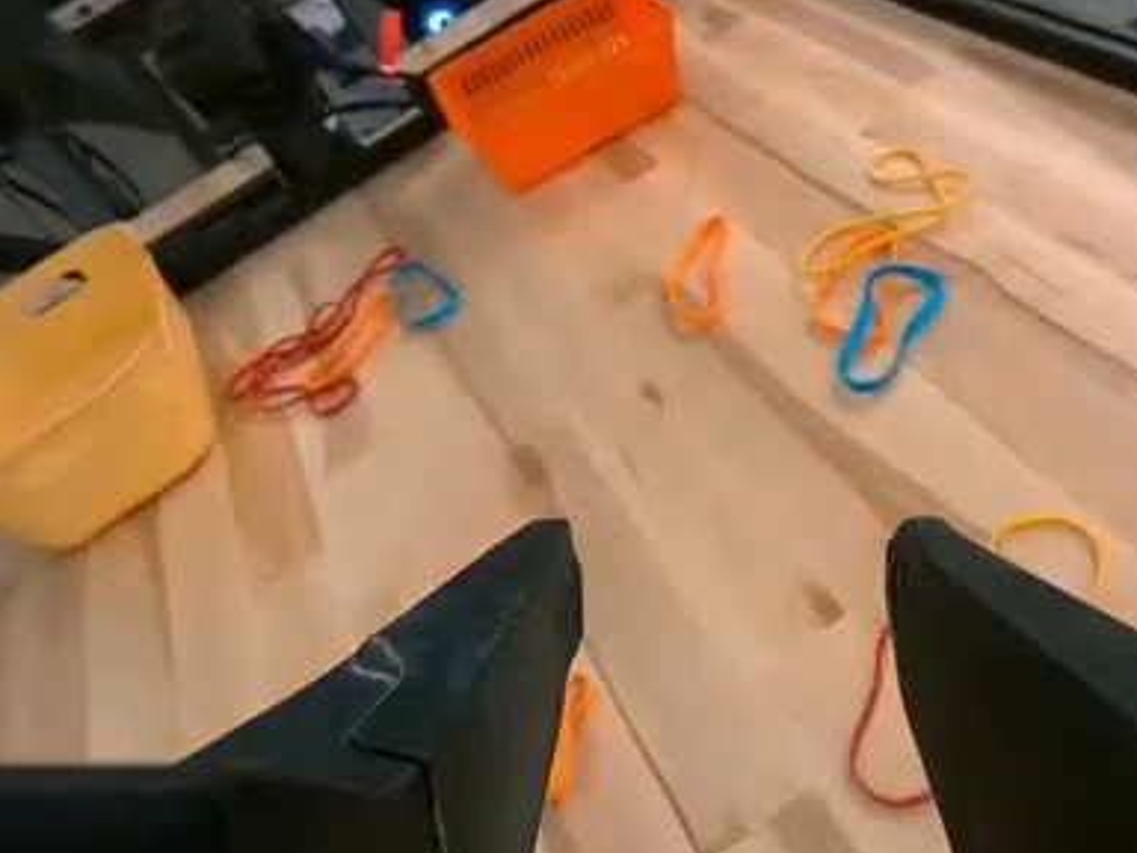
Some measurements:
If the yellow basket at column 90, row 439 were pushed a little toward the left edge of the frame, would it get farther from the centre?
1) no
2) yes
2)
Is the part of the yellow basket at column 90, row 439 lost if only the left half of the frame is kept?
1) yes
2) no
2)
